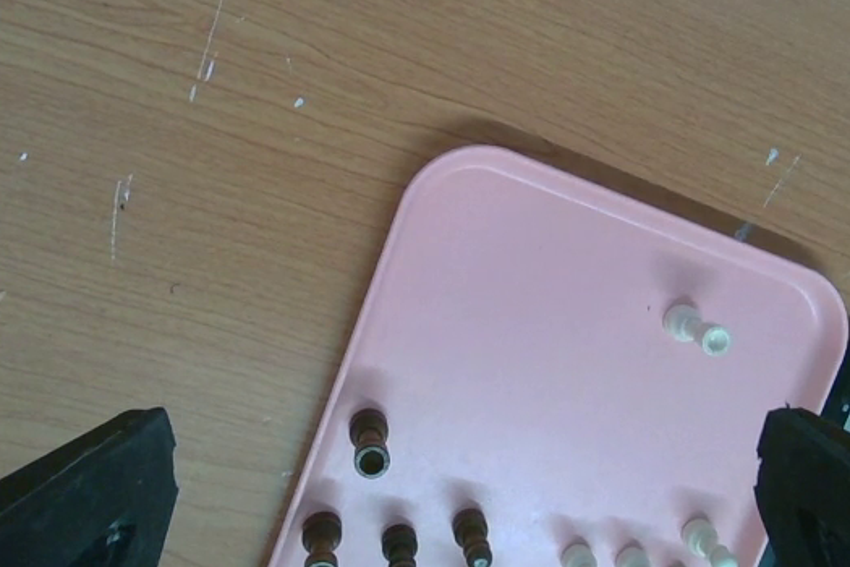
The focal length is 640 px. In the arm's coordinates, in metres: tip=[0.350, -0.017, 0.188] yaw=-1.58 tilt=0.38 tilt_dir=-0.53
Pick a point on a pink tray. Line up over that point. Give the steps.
Pink tray: pixel (520, 363)
Going straight down, the gripper lands at: (386, 264)
Gap right in the picture ≈ 0.059 m
Gap up in the picture ≈ -0.046 m
Picture right, in the arm's axes = (cos(yaw), sin(yaw)) = (cos(-1.58), sin(-1.58)) = (-0.009, -1.000)
Picture up, in the arm's axes = (-sin(yaw), cos(yaw)) = (1.000, -0.009)
Move = gap right * picture right + gap up * picture up = 0.059 * (-0.009, -1.000) + (-0.046) * (1.000, -0.009) = (-0.047, -0.059) m
Target = tip + move = (0.350, -0.017) + (-0.047, -0.059) = (0.303, -0.076) m
Distance to move = sqrt((-0.047)^2 + (-0.059)^2) = 0.075 m
Lined up before moving (within 0.02 m)? 0.075 >= 0.02, so no
